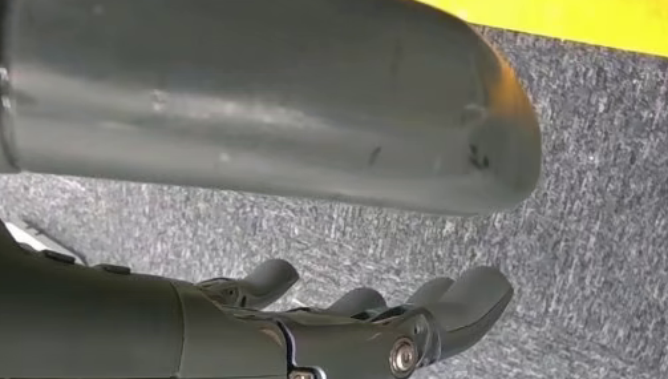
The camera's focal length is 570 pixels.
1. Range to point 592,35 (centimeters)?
About 37.0 cm.
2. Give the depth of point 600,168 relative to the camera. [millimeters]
Maybe 379 mm.
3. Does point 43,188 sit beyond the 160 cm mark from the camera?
no
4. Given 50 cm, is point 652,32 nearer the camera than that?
yes
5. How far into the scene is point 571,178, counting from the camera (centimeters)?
Approximately 39.0 cm.
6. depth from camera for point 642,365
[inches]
Somewhere near 15.1 in.
